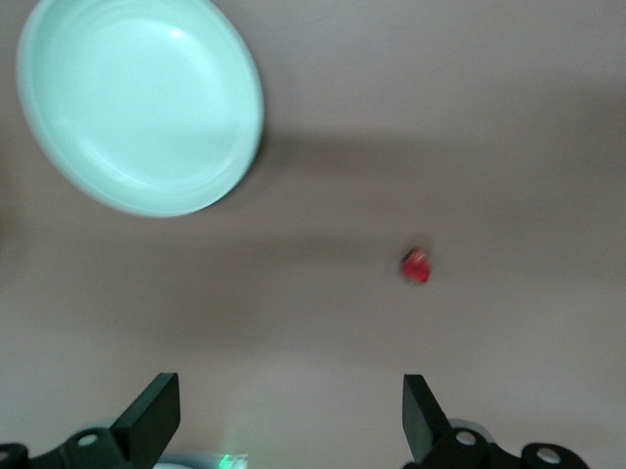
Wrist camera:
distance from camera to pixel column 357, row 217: 38.6 cm
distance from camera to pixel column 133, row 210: 36.3 cm
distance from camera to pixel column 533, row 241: 39.8 cm
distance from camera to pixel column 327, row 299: 42.7 cm
